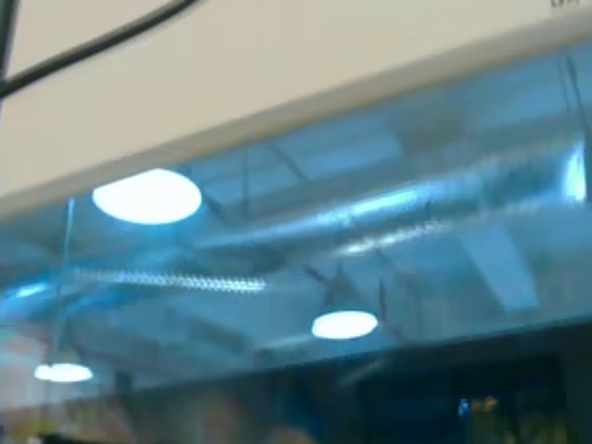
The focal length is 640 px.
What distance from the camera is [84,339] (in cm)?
233.2

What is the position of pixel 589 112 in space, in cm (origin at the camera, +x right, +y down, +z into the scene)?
(70.3, -26.3, 149.6)

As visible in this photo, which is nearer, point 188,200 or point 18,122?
point 18,122

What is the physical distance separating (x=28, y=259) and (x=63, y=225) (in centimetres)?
20.6

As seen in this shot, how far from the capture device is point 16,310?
223.2cm

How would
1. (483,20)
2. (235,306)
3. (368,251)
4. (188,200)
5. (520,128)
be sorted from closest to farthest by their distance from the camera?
(483,20), (520,128), (188,200), (368,251), (235,306)

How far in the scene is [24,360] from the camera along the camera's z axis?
2.258 m

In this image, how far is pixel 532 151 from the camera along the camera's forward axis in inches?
62.81

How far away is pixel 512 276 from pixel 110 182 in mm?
1273

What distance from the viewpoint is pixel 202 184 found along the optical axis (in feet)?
5.593

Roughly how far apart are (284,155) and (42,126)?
0.579 m

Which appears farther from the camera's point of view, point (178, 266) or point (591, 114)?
point (178, 266)

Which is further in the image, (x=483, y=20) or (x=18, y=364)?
(x=18, y=364)

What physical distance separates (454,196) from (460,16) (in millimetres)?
690

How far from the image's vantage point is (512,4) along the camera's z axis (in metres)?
1.085

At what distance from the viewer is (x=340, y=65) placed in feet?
3.887

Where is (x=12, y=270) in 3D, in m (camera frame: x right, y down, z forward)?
(-0.895, 0.154, 2.025)

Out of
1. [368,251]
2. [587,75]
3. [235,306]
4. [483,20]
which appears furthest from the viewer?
[235,306]

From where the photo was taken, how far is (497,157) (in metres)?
1.609

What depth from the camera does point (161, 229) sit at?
1863 mm

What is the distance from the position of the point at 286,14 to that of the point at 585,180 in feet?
3.075

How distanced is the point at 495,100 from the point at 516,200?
0.378 meters

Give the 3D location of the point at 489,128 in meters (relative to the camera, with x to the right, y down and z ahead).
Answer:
(0.473, -0.229, 1.532)
